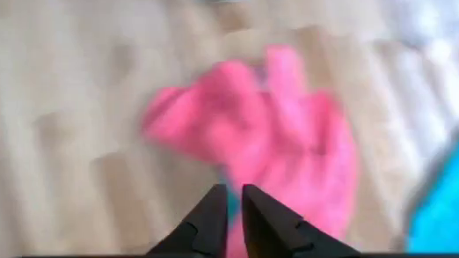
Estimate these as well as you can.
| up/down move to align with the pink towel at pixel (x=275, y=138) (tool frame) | 38 millimetres down |
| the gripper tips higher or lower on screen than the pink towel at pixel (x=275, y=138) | Lower |
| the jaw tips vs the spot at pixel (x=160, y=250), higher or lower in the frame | Higher |
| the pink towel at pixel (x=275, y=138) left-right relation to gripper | Right |
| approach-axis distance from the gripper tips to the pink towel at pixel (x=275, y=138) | 181 millimetres |
